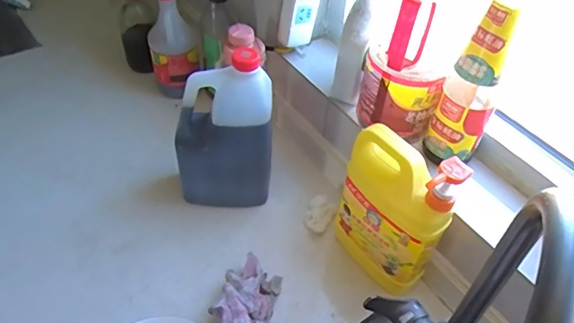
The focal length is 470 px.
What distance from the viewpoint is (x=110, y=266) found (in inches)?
26.30

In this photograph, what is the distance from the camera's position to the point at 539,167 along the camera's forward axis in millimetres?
589

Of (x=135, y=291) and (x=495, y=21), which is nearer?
(x=495, y=21)

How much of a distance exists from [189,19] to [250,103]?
59.8 cm

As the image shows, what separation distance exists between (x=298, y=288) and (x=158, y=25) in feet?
1.695

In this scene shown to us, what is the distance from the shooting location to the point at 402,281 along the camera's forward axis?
0.621 m

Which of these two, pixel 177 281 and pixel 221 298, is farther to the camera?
pixel 177 281

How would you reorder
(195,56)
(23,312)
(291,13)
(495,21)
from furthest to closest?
(195,56)
(291,13)
(23,312)
(495,21)

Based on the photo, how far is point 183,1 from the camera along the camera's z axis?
41.62 inches

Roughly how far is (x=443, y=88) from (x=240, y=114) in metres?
0.263

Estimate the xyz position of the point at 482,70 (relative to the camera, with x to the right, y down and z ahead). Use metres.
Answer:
(0.224, -0.104, 0.526)

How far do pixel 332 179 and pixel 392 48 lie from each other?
0.281 metres

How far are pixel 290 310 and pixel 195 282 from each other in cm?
13.8

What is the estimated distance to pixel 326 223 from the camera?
72.0 cm

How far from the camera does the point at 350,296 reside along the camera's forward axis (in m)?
0.658

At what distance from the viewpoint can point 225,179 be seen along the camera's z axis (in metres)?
0.705

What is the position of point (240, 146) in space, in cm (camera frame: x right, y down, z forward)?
(-6.4, -2.1, 65.0)

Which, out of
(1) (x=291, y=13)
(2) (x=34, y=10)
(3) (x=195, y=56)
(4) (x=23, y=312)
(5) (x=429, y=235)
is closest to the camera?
(5) (x=429, y=235)

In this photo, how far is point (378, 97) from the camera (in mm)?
616

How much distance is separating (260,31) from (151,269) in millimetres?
430

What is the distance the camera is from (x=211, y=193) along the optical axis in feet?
2.389

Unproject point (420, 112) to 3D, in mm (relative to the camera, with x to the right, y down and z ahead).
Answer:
(179, -65, 619)

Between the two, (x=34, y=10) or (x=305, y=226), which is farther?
(x=34, y=10)
